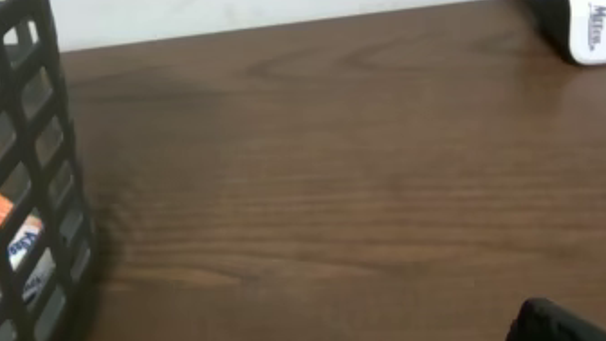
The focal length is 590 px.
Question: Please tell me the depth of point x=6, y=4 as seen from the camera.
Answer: 18.7 centimetres

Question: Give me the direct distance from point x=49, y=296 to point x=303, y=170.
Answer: 19.0 centimetres

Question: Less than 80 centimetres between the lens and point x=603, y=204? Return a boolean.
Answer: true

